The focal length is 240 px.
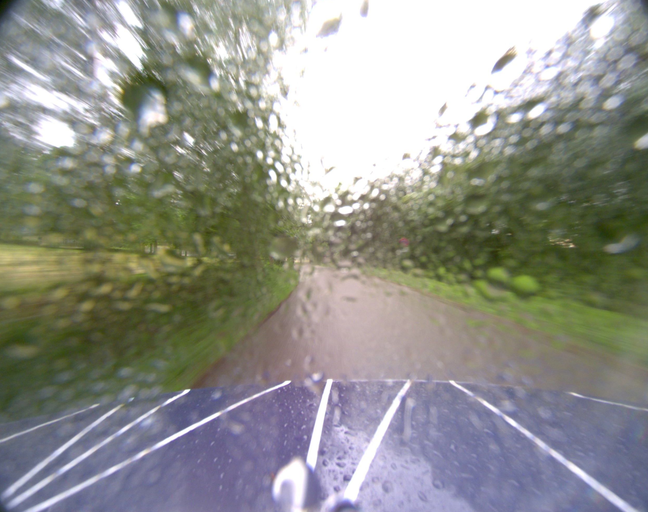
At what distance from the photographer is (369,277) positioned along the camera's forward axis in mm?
19860

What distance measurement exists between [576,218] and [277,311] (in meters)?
12.0

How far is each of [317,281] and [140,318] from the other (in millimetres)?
11538

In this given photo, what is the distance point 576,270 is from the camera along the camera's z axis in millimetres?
8881

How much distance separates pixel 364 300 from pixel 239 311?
4.71m

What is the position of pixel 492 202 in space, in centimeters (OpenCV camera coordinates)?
(735, -233, 1025)

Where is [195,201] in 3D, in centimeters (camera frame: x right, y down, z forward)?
(-489, -207, 929)

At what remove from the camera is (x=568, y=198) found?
9815mm

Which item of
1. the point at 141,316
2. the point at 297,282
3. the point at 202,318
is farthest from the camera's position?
the point at 297,282

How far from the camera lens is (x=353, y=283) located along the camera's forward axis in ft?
50.8

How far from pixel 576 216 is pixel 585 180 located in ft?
12.7

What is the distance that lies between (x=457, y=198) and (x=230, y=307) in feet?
59.5

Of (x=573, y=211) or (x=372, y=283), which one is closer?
(x=573, y=211)

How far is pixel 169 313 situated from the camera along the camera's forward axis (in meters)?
5.99

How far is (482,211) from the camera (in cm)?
1059

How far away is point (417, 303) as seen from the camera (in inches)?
343

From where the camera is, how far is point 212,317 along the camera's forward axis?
701 cm

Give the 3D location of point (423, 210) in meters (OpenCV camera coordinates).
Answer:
(8.82, -4.04, 20.97)

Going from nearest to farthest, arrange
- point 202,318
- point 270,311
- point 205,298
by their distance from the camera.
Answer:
1. point 202,318
2. point 270,311
3. point 205,298

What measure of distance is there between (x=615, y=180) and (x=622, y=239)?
2.48 meters

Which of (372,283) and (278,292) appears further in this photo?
(372,283)

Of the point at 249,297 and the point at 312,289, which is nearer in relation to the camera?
the point at 249,297

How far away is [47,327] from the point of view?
4.79 m
